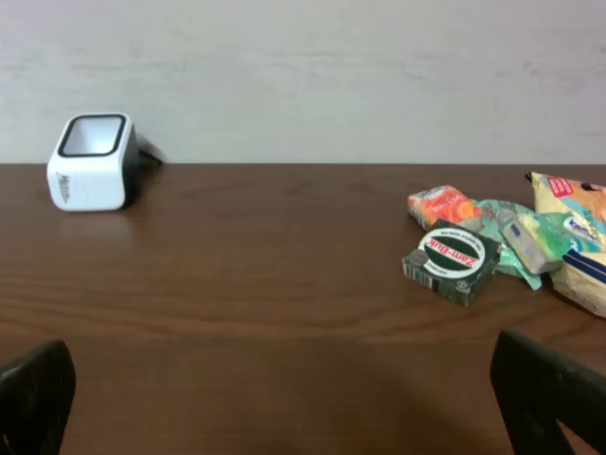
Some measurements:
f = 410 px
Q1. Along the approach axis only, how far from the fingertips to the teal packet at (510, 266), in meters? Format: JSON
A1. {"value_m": 0.263}

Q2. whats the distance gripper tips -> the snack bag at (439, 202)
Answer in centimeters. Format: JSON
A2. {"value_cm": 39.0}

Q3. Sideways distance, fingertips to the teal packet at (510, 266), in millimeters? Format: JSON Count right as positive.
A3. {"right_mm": 219}

